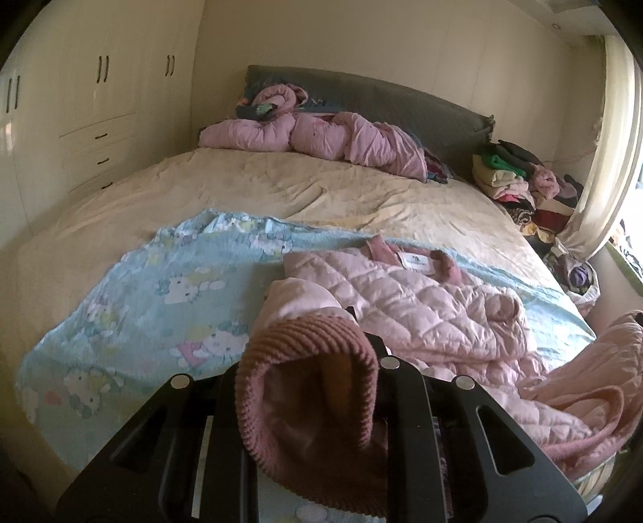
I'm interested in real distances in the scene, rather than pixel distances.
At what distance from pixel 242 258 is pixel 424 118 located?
185.1cm

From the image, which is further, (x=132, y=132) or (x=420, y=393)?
(x=132, y=132)

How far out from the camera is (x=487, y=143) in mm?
1533

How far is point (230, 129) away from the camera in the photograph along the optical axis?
1.196 metres

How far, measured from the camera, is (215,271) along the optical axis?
1.454ft

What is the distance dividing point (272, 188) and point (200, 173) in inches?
13.56

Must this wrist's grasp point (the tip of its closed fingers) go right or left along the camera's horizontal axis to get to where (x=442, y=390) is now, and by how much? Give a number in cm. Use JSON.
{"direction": "right", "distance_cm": 4.2}

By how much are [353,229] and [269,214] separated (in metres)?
0.239

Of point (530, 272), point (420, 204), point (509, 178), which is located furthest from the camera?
point (509, 178)

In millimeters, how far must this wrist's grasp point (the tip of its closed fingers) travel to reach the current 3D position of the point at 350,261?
288

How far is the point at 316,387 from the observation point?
7.6 centimetres

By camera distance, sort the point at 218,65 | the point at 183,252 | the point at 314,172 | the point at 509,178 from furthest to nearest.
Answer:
the point at 218,65 → the point at 509,178 → the point at 314,172 → the point at 183,252

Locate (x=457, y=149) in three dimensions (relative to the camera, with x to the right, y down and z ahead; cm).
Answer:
(109.8, -85.9, 164.9)

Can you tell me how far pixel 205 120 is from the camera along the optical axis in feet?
6.757

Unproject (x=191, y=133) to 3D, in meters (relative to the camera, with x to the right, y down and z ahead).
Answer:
(-1.393, -1.313, 2.146)

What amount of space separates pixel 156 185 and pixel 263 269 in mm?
641

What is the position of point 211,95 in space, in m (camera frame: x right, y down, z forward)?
(-1.085, -1.593, 1.902)

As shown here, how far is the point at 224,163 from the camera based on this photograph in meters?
1.048

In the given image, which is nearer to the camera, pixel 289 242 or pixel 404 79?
pixel 289 242

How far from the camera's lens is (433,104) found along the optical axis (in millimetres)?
1584

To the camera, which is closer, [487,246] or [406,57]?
[487,246]

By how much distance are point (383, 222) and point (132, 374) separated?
719 mm

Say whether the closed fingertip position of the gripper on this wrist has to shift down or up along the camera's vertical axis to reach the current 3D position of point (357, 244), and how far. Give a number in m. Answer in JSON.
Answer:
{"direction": "up", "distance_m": 0.061}

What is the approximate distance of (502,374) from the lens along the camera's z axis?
0.956ft

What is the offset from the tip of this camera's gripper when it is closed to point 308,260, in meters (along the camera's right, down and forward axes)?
(-0.022, -0.029, 0.284)

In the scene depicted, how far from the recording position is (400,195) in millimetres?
994

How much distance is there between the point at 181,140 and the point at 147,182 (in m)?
1.808
